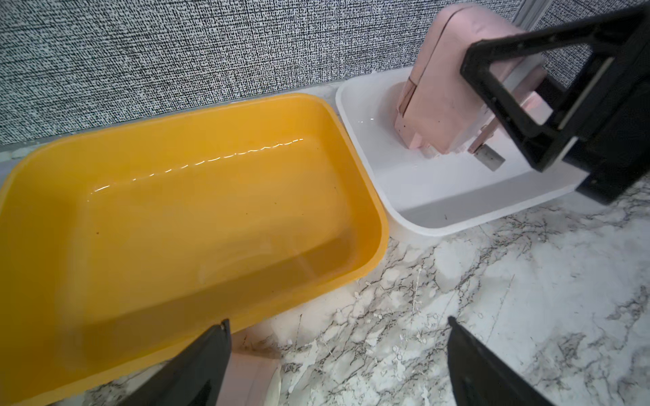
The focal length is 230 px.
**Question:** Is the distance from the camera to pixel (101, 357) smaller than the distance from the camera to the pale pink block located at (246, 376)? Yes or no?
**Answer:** no

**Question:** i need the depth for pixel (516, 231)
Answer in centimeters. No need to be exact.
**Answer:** 31 cm

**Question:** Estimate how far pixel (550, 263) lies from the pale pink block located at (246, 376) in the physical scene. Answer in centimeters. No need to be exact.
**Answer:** 37 cm

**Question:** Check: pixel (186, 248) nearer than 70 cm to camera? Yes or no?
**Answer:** yes

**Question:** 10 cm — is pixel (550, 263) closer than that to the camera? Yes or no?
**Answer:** no

